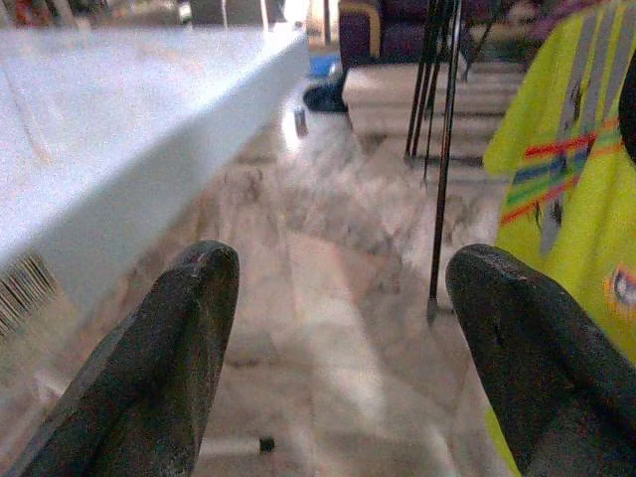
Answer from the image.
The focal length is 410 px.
Looking through the camera, the spot at pixel (327, 377) is about 89.5 cm away.
The depth at the spot at pixel (283, 410) is 84.0 cm.
In terms of distance to the camera, between the spot at pixel (260, 412) and the spot at pixel (363, 338) the larger belongs to the spot at pixel (363, 338).
